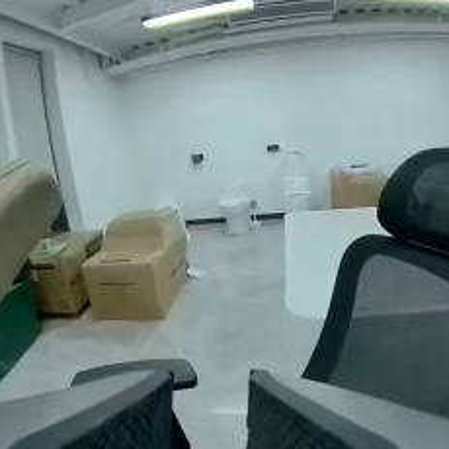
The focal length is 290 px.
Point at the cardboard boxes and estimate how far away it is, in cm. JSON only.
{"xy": [129, 268], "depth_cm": 198.4}
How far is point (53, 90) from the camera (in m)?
2.924
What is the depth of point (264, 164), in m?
4.170
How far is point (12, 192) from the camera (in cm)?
20.3
